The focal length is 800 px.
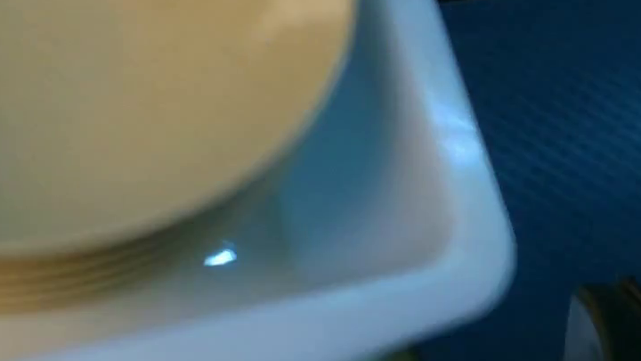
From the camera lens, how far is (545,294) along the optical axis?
430mm

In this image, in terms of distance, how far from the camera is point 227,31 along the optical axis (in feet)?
0.964

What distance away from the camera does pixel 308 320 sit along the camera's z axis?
24.0 centimetres

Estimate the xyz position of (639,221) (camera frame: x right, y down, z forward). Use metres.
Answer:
(0.185, 0.024, 0.465)

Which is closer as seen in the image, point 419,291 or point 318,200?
point 419,291

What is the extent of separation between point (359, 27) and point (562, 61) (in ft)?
0.768

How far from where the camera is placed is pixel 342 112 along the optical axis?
0.322 m

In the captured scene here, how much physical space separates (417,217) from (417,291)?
35 mm

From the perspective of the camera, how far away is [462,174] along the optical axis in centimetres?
27.4

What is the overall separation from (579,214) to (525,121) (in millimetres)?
61

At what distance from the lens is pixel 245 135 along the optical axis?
25.8 centimetres

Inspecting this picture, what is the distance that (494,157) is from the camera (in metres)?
0.452

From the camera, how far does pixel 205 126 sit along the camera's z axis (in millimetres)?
273

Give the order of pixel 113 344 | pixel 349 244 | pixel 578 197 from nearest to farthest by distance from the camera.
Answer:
pixel 113 344, pixel 349 244, pixel 578 197

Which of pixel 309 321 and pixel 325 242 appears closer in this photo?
pixel 309 321

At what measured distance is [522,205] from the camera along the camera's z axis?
0.447m

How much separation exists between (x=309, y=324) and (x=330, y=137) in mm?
112

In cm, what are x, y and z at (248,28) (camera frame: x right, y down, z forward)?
(-2.6, -5.5, 29.0)

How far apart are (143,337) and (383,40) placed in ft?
0.442

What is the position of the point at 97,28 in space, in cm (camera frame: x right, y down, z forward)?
(-8.3, -5.7, 30.1)

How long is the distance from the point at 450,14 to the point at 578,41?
8.8 cm

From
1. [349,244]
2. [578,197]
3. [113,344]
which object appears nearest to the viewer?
[113,344]

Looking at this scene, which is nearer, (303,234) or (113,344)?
(113,344)
